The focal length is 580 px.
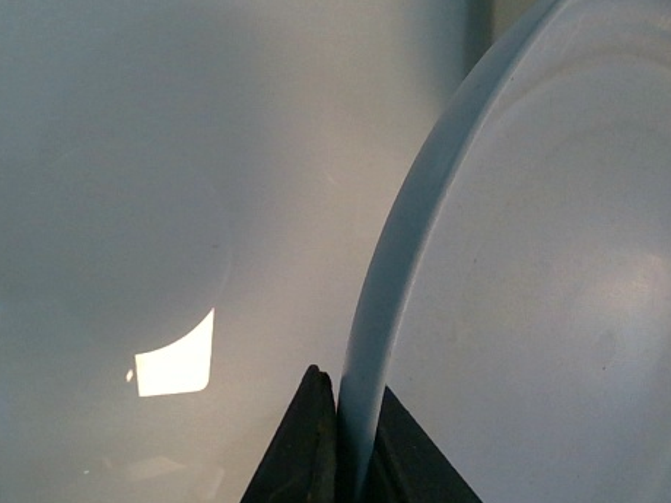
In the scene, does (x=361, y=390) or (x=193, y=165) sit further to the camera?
(x=193, y=165)

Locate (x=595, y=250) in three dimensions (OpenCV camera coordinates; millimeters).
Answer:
(65, 0, 151)

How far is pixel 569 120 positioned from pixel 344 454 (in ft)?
0.314

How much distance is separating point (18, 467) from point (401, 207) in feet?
0.807

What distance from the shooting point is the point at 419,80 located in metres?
0.377

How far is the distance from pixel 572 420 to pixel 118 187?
21.5 centimetres

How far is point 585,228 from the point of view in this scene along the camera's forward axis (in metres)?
0.147

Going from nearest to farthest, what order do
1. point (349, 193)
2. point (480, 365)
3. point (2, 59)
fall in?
point (480, 365)
point (2, 59)
point (349, 193)

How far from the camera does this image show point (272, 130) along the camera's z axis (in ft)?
1.044

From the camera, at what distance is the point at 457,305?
12.5 centimetres

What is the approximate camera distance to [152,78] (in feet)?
0.915

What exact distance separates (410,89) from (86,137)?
7.96 inches

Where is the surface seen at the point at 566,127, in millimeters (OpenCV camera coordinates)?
(53, -28, 138)

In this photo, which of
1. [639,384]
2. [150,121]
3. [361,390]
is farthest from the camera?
[150,121]

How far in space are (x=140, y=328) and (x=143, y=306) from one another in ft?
0.036

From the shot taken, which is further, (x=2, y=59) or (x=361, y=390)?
(x=2, y=59)

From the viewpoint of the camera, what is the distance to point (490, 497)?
144mm

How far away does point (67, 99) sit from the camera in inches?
10.07

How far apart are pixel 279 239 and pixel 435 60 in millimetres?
162

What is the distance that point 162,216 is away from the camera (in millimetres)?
285

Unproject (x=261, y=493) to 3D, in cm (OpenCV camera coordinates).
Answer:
(-0.9, 3.0, 7.0)

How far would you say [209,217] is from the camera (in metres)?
0.299

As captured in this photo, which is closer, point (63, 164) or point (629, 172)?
point (629, 172)
